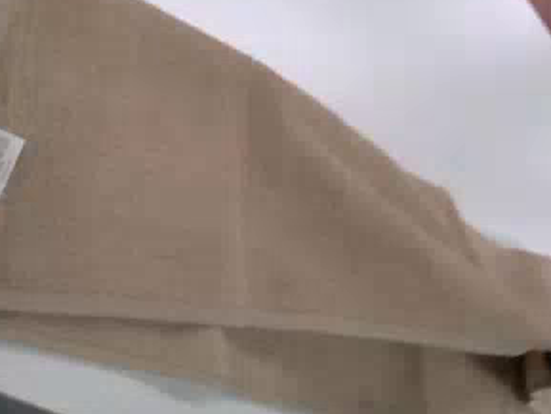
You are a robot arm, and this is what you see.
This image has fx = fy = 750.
**Judging by depth only, is the surface at (x=443, y=357) nearer to the viewer than the surface at (x=170, y=6)?
[A] No [B] Yes**
[A]

**Judging by depth only, is the surface at (x=178, y=180) nearer to the viewer than the surface at (x=391, y=403)?
[A] Yes [B] No**
[A]

**Between the surface at (x=170, y=6) and the surface at (x=443, y=357), how far is it?
[A] 47 cm [B] 31 cm**
[B]

**How far away from the viewer does the surface at (x=368, y=407) sit?
[A] 48 cm [B] 218 cm [C] 465 cm [D] 102 cm**
[A]

**Work out how far the surface at (x=405, y=250) is from the camera's viewpoint.
[A] 30 cm [B] 46 cm [C] 72 cm**
[B]

**what is distance between the surface at (x=178, y=180) and the surface at (x=391, y=403)
[A] 22 cm [B] 6 cm [C] 42 cm [D] 12 cm**
[A]

**Let me know the depth of the surface at (x=496, y=310).
[A] 84 cm [B] 47 cm [C] 27 cm [D] 15 cm**
[B]

**distance from the surface at (x=405, y=250) to the surface at (x=368, y=407)?
[A] 10 cm [B] 38 cm [C] 75 cm [D] 20 cm**
[A]

